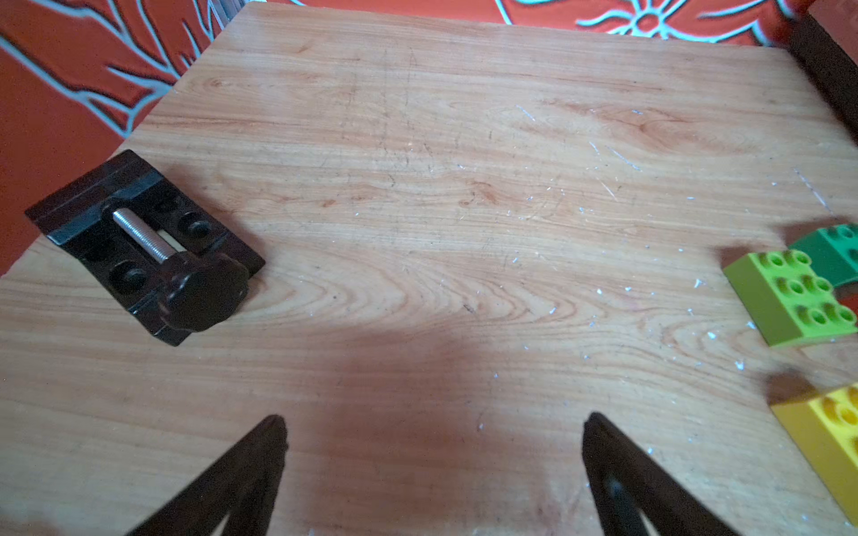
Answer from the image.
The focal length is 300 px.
### Depth to the green brick located at (779, 307), please. Report lengths in centimeters. Number only.
16.2

### Does the green brick located at (779, 307) appear on the right-hand side relative to the gripper? (Y/N)
Y

